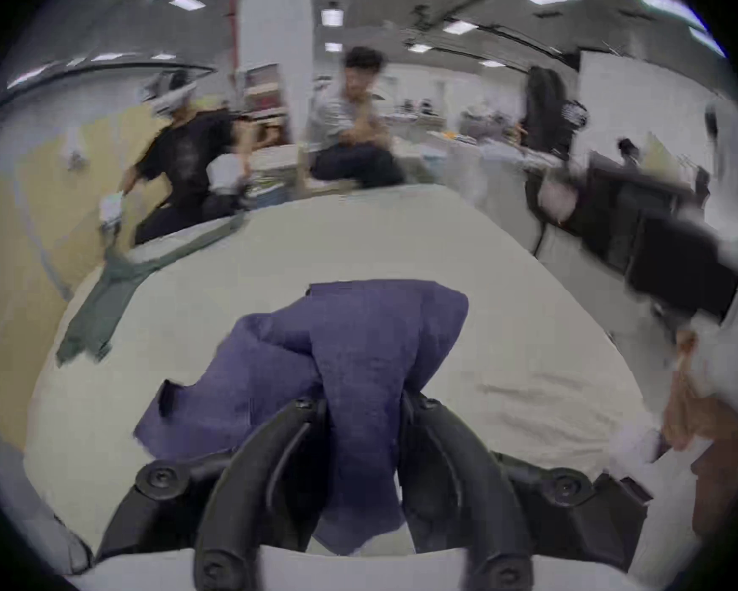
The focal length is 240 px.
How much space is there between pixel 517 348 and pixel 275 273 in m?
0.568

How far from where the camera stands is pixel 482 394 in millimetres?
348

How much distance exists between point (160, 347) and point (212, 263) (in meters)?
0.299

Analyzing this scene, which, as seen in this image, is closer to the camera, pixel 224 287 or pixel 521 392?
pixel 521 392

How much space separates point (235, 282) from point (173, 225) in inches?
23.60

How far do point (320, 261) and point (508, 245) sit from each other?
0.555 meters

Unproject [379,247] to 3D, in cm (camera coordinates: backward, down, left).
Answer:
(-63.5, -12.9, -2.8)

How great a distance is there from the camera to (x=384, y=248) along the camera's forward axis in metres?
0.629

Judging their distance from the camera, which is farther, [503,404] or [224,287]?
[224,287]

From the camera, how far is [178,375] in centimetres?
36.5

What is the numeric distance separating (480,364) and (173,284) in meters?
0.799

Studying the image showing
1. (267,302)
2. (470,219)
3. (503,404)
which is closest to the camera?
(503,404)

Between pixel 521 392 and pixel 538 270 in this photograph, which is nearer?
pixel 521 392

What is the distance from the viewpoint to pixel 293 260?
0.602m

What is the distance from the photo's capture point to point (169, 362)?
383mm

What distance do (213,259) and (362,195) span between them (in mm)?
587

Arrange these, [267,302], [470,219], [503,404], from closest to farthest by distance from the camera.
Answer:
[503,404] < [267,302] < [470,219]

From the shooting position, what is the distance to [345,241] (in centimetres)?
65.8

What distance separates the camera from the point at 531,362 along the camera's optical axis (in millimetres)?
378

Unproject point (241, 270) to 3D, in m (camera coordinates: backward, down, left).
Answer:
(-0.581, -0.064, 0.339)

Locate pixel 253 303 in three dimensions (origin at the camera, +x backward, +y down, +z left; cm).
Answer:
(-50.0, 1.8, 25.9)

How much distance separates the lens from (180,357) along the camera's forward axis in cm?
39.4

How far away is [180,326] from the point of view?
0.449 meters
